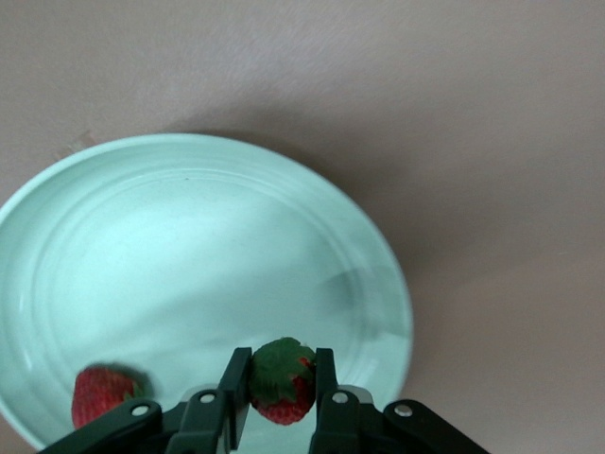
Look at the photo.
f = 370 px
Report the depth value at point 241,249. It's 177 millimetres away.
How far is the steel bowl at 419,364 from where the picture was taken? I don't see the steel bowl anywhere in the frame.
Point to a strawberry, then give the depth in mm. 283,386, 136 millimetres
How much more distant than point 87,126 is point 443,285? Looks like 34 millimetres.
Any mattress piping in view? no
